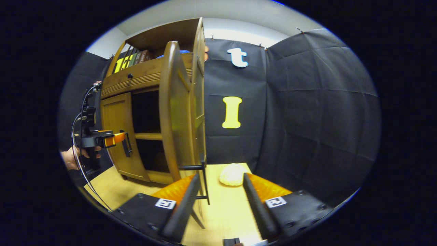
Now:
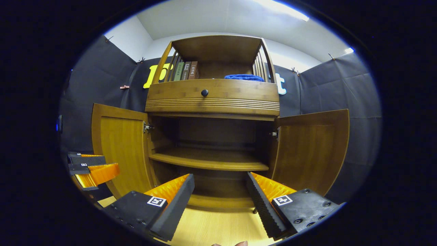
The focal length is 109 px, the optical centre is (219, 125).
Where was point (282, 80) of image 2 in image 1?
[244, 54]
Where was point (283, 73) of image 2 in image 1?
[247, 48]
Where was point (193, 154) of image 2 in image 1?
[140, 129]
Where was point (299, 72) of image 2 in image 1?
[267, 46]
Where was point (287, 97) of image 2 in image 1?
[250, 70]
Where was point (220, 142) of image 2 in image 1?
hidden
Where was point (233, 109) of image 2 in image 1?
[148, 83]
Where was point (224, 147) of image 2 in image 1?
hidden
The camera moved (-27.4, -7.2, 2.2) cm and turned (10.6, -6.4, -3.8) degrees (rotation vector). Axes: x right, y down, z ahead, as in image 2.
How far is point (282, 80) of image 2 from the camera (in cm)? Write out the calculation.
In image 1: (244, 54)
Lens distortion: too large to triangulate
Depth by eye ≈ 94.9 cm
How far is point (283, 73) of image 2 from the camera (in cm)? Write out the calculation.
In image 1: (247, 48)
Lens distortion: too large to triangulate
Depth by eye ≈ 96.5 cm
